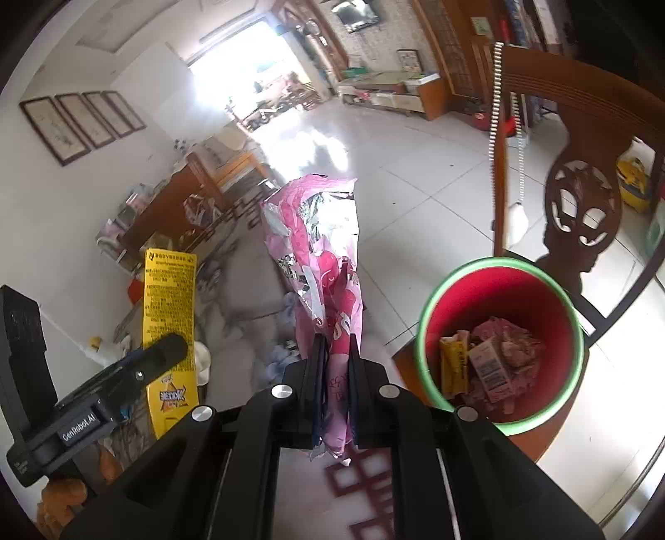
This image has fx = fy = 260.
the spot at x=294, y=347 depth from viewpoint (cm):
32
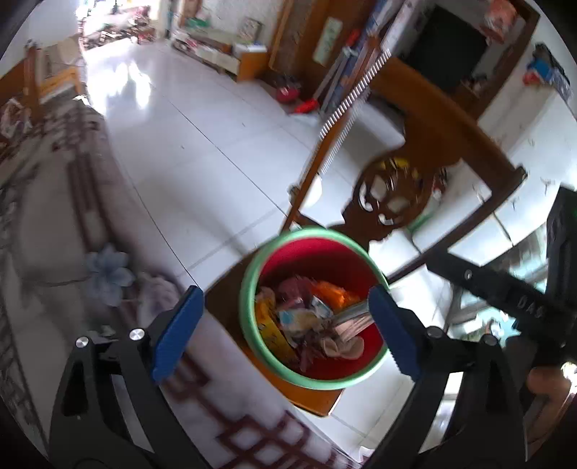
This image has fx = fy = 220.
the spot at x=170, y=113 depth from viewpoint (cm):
145
